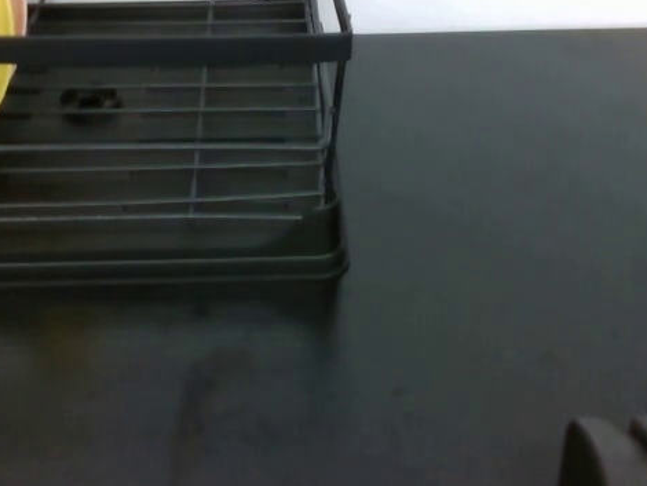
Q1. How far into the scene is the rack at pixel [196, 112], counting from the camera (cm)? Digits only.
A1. 53.3

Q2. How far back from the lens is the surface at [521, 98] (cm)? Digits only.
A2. 58.7

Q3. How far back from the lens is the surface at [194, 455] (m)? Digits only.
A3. 0.353

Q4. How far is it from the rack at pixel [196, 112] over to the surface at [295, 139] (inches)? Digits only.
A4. 2.7

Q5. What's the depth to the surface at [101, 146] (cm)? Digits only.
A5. 46.5

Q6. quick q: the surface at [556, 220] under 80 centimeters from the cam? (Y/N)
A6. Y

